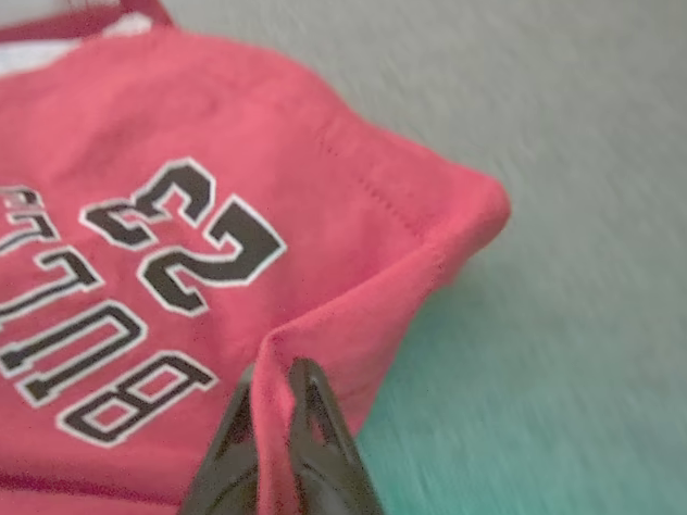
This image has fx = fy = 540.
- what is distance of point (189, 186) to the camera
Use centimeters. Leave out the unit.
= 12.6
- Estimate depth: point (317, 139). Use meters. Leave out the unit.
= 0.136
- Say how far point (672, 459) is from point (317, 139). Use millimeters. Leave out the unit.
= 102
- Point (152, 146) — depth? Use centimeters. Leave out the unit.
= 13.4
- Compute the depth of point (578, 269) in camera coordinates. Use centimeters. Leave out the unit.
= 13.6
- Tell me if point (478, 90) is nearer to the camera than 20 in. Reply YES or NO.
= YES.
